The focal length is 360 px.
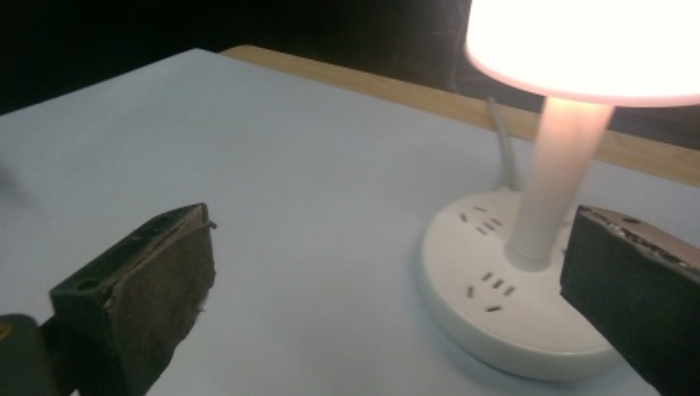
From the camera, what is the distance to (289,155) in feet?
1.15

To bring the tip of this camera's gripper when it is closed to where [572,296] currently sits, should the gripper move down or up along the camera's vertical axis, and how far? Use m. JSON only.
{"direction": "down", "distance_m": 0.018}

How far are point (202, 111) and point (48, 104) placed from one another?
234 millimetres

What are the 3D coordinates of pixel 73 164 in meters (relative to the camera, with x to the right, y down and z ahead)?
(-0.281, -0.034, 0.363)

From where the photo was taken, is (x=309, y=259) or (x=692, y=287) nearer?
(x=692, y=287)

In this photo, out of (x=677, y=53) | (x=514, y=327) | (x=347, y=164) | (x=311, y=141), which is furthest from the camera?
(x=311, y=141)

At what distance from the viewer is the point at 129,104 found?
0.47 meters

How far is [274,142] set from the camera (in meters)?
0.37

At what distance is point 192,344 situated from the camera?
0.21m

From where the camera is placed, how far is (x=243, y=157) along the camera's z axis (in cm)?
35.2

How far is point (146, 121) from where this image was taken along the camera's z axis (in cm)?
42.7

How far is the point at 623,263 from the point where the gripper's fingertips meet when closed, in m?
0.06

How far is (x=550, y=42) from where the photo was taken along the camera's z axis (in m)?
0.11

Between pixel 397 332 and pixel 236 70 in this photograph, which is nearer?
pixel 397 332

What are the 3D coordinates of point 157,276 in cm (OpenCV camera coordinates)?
(-3.4, 1.4, 6.4)

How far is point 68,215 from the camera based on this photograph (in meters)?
0.30

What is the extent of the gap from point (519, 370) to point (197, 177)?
0.29m

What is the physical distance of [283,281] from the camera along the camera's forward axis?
0.24 m

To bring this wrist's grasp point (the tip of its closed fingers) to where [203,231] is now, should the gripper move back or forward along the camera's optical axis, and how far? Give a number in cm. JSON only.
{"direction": "back", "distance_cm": 3.1}

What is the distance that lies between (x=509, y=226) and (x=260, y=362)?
0.540 feet

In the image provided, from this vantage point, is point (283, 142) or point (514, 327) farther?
point (283, 142)

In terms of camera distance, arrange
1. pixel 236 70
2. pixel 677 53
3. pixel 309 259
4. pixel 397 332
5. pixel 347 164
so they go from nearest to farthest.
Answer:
pixel 677 53 < pixel 397 332 < pixel 309 259 < pixel 347 164 < pixel 236 70

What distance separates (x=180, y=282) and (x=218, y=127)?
0.36 metres

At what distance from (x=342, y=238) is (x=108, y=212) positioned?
205 millimetres

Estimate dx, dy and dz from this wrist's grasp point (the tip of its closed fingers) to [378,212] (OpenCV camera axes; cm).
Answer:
(1.4, 0.5, 16.8)

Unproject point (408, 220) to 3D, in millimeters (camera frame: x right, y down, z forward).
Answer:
(44, 17, 270)

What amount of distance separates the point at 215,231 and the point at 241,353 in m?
0.11
